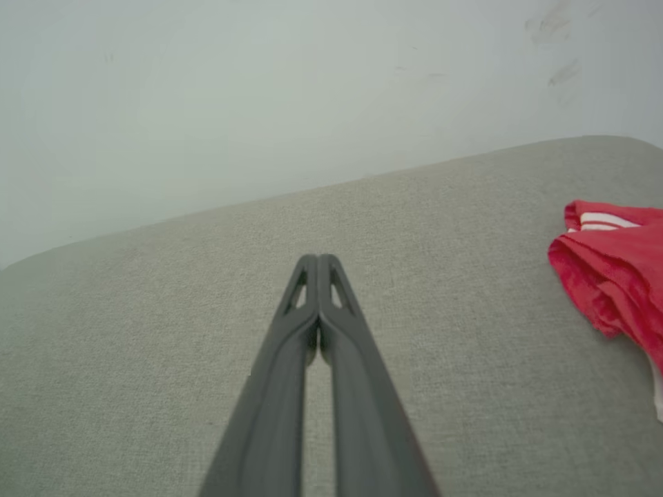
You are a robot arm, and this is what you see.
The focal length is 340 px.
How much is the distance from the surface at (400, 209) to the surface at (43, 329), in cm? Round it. The distance is about 44cm.
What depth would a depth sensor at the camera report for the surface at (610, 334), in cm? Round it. I'd estimate 20cm.
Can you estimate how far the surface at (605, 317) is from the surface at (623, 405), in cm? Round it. Best guess: 5cm.
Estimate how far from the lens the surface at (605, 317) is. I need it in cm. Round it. It's about 21cm away.
